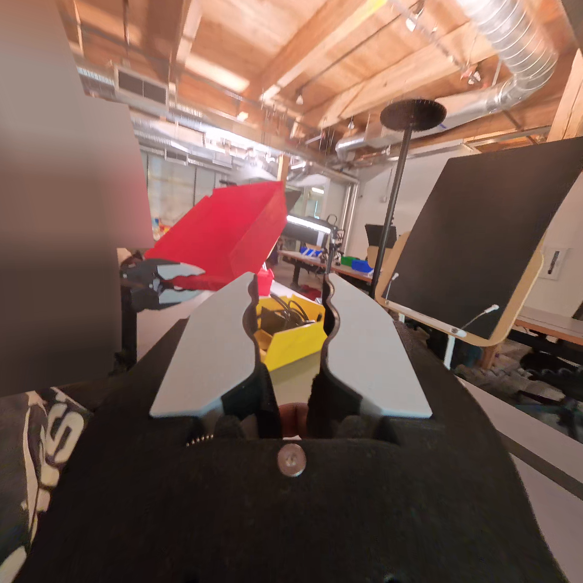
depth to the point at (165,6) (feet): 9.8
depth offset the point at (577,211) relative to the point at (440,55) (feet): 6.2
the point at (108,492) vs the point at (531,127) closest: point at (108,492)
estimated 3D distance, the point at (108,492) to the point at (440,55) (feet): 14.0
closer to camera (the point at (491,239) vs the point at (543,114)): point at (491,239)
distance from the point at (577,211) to the point at (543,114) (feet): 8.2
line length the point at (491,239) to the point at (165,6) (feet): 15.0
